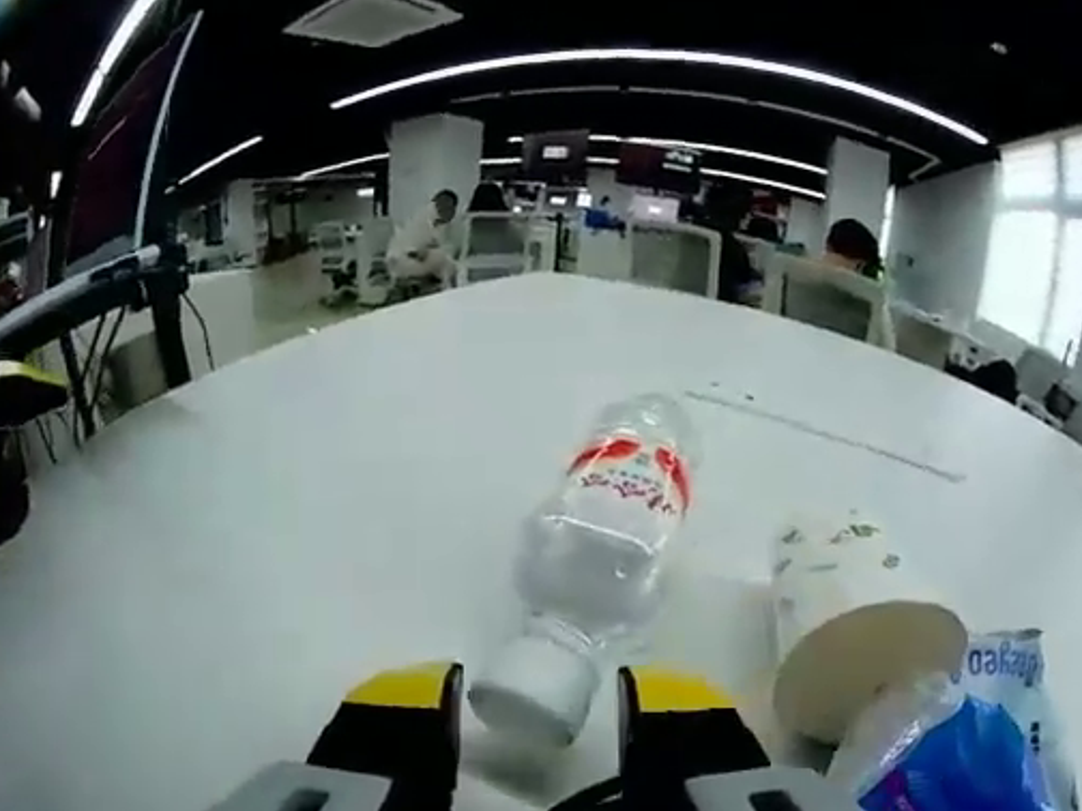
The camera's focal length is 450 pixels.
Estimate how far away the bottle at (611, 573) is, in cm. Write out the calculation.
Actual span ≈ 4.7 cm
Edges: (522, 544), (660, 590)
Span in pixels = √((660 − 522)² + (590 − 544)²) = 145 px
Depth = focal length × actual span ÷ span in pixels = 450 × 4.7 ÷ 145 = 14.6 cm
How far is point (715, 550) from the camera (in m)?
0.205
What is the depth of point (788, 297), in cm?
146.6
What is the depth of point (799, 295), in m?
1.429
